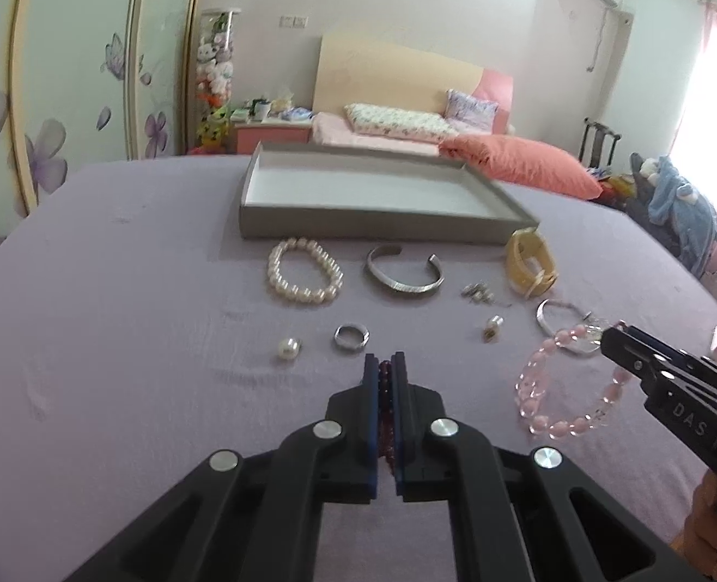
Operator: Quick one: depth of the grey tray @ (375, 221) in cm? Just the number.
Robot: 30.5
Operator: So how far is the surface at (122, 441) from the silver cuff @ (405, 275) in cm? Just the number.
Robot: 24.6
Operator: How much distance lies between the single pearl @ (288, 347) and the grey tray @ (375, 221), point to point in cm? Just the number.
Robot: 15.7
Operator: Is the silver cuff @ (405, 275) nearer the camera than the single pearl @ (288, 347), or is it the reverse?
Robot: single pearl
Operator: Can you measure the surface at (121, 236) to the lilac tablecloth @ (114, 335) in cm? Just the number.
Robot: 13.8
Operator: If I'm looking through this camera, how far away is the surface at (345, 330) in cm? Just the number.
Robot: 22.6
Operator: From the camera, how far is the surface at (149, 196) in cm? Just the number.
Robot: 33.9
Operator: Say the depth of the lilac tablecloth @ (114, 335). Use cm. Just the number.
Robot: 18.6
